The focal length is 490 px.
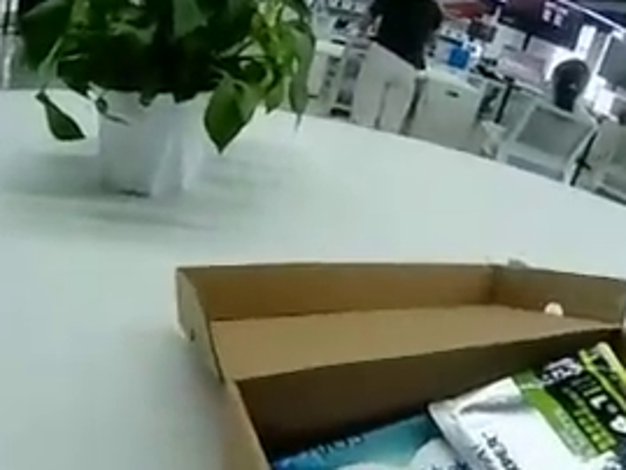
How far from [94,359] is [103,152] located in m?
0.315

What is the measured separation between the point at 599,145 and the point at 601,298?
3199 mm

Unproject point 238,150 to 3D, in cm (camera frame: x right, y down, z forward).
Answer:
(-12.1, -13.7, 77.4)

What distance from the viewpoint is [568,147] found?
2.401 m

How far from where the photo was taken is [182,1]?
1.330 feet

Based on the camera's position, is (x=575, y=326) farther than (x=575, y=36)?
No

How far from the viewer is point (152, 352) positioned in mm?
336

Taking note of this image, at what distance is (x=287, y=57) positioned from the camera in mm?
538

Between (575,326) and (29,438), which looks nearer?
(29,438)

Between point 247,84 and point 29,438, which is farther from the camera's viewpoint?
point 247,84

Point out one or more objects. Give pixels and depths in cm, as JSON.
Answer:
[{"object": "open cardboard shoe box", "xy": [350, 352], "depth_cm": 24.2}, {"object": "green-and-black pouch", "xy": [571, 443], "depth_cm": 23.1}, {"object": "potted plant", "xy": [175, 52], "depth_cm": 44.9}]

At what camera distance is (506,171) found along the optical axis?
1.045 metres

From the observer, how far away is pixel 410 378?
0.793 feet

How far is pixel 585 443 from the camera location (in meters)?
0.230

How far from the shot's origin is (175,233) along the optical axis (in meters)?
0.497

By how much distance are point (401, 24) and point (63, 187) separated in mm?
2412

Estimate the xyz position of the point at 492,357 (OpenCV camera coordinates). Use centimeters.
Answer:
(10.1, 6.9, 25.9)

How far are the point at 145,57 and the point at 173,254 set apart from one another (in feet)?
0.639
